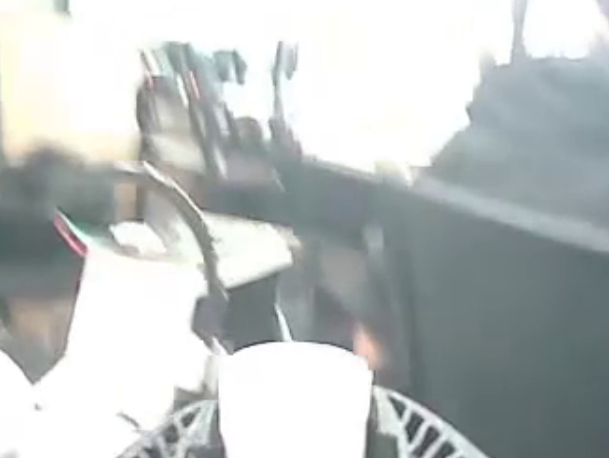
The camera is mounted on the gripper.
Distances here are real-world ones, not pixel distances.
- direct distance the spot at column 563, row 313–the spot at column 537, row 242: 0.06 m.
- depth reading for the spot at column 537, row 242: 0.65 m.
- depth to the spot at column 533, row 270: 0.66 m.
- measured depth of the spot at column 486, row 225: 0.69 m.
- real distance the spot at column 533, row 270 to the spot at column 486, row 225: 0.05 m.
